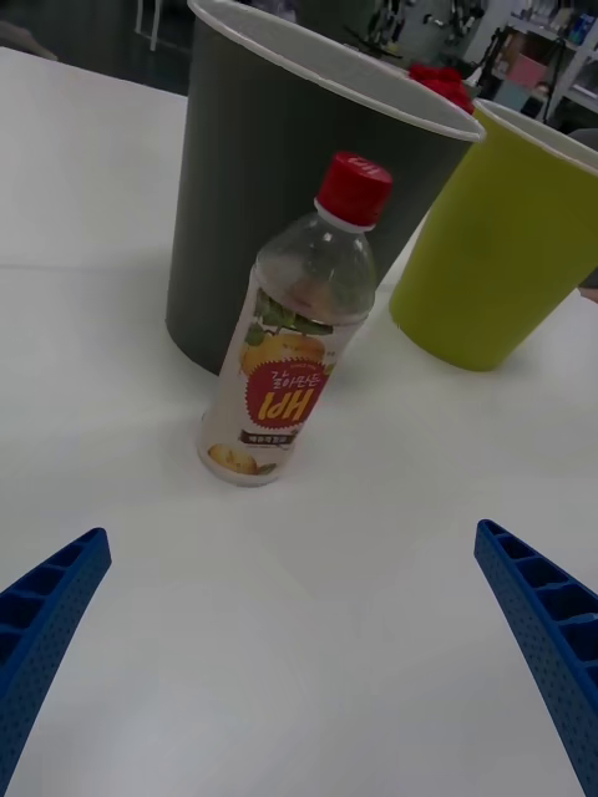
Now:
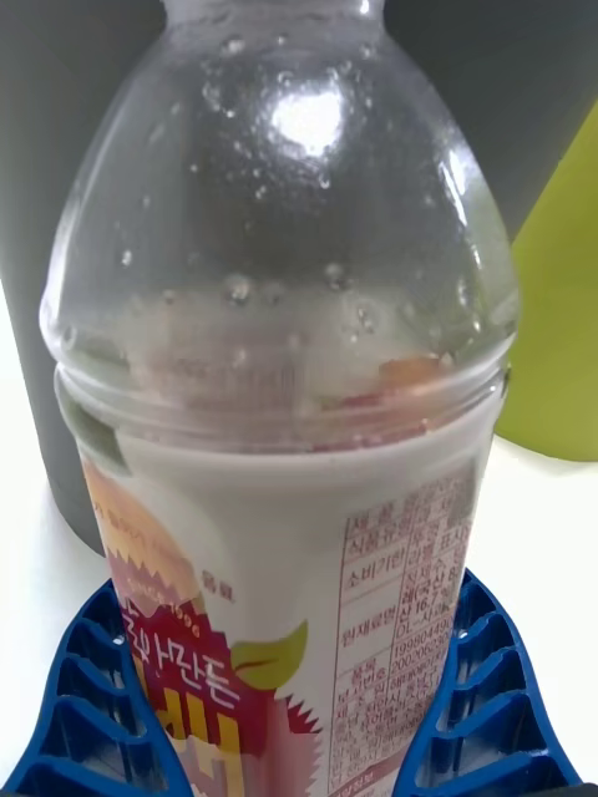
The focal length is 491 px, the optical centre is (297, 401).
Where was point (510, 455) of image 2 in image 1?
[426, 359]
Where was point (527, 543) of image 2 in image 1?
[421, 399]
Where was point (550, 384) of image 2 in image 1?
[453, 318]
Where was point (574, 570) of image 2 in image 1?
[442, 415]
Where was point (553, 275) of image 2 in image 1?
[461, 253]
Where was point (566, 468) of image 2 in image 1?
[457, 371]
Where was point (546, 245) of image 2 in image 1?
[458, 235]
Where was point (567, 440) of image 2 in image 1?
[461, 354]
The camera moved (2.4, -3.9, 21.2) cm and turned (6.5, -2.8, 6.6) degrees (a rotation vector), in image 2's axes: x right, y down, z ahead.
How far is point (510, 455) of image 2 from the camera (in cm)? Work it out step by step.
Same point in image 1: (426, 359)
Lens distortion: small
Without the rotation = (426, 359) rotated by (-6.5, 2.8, -6.6) degrees = (449, 398)
Parallax in x = 449 − 510 = -61 px
Pixels from centre = 449 − 297 = 152 px
Depth = (focal length × move right − pixels from centre × move ahead) / parallax = (491 × 2.4 − 152 × 21.2) / (-61) = (1178.4 − 3222.4) / (-61) = -2044 / (-61) = 33.5 cm
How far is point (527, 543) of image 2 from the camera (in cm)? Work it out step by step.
Same point in image 1: (421, 399)
Lens distortion: small
Without the rotation = (421, 399) rotated by (-6.5, 2.8, -6.6) degrees = (450, 439)
Parallax in y = 439 − 543 = -104 px
Pixels from centre = 439 − 401 = 38 px
Depth = (focal length × move down − pixels from centre × move ahead) / parallax = (491 × (-3.9) − 38 × 21.2) / (-104) = (-1914.9 − 805.6) / (-104) = -2720.5 / (-104) = 26.2 cm
